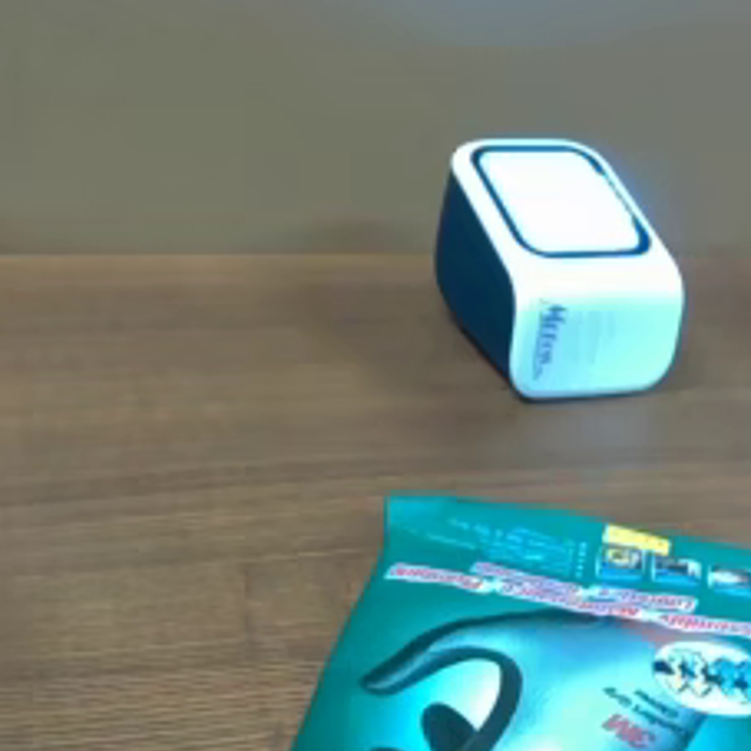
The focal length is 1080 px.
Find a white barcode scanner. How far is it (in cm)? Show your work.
Position in the image: (557, 269)
Edge pixels: (438, 269), (676, 269)
Span in pixels = 676 - 438 = 238 px
Real span ≈ 11.3 cm
Depth = focal length · real span / span in pixels = 1080 · 11.3 / 238 = 51.3 cm
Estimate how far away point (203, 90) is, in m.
0.571
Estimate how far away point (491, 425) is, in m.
0.480
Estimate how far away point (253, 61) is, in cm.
56.7
